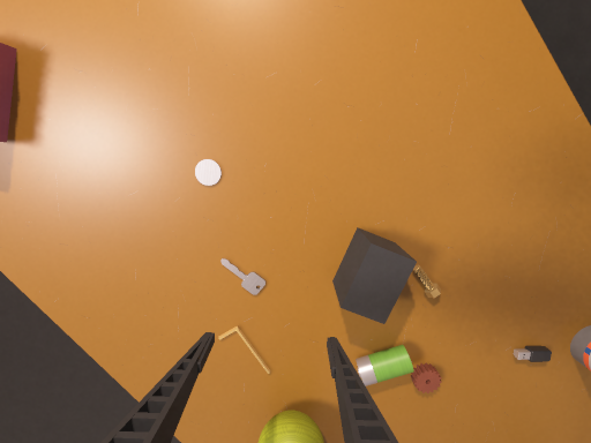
farther from lens, the block at (372, 276) or the gear at (426, 377)	gear
viewer distance to the coin at (208, 172) (cm)	27.5
the spot at (251, 195) range from camera (cm)	28.1
